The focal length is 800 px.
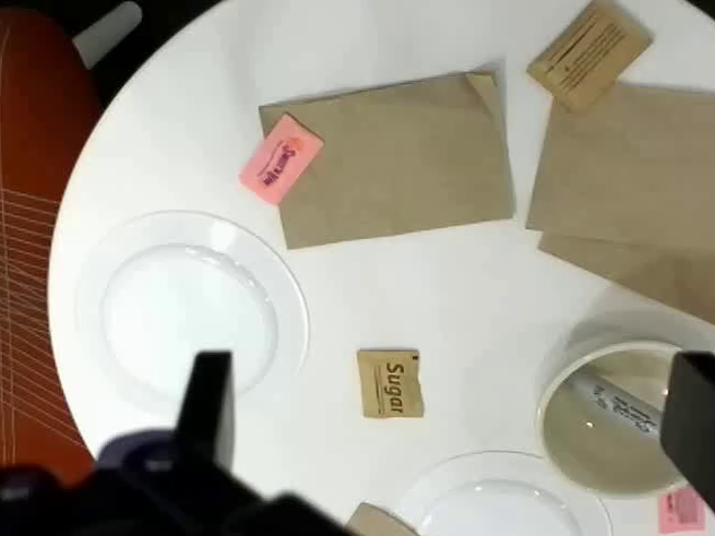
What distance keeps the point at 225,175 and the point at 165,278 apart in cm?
9.8

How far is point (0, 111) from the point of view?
2.673 ft

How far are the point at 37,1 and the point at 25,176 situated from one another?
567mm

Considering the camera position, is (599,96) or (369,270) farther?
(369,270)

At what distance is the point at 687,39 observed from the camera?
1.737 feet

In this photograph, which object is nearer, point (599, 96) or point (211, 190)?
point (599, 96)

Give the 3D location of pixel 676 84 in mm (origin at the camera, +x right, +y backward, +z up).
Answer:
(205, -539, 118)

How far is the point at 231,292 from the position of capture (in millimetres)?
612

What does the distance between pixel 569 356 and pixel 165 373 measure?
1.045ft

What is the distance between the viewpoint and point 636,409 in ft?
1.921

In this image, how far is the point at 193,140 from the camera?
568 millimetres

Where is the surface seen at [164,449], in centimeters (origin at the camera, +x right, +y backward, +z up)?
(-2.8, -11.4, -2.6)

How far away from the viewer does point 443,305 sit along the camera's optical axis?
609 millimetres

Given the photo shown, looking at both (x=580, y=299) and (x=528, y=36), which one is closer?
(x=528, y=36)

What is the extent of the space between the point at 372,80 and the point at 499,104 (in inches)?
3.39

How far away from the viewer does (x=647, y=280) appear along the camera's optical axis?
0.593 metres

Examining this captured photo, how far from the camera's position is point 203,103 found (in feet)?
1.828

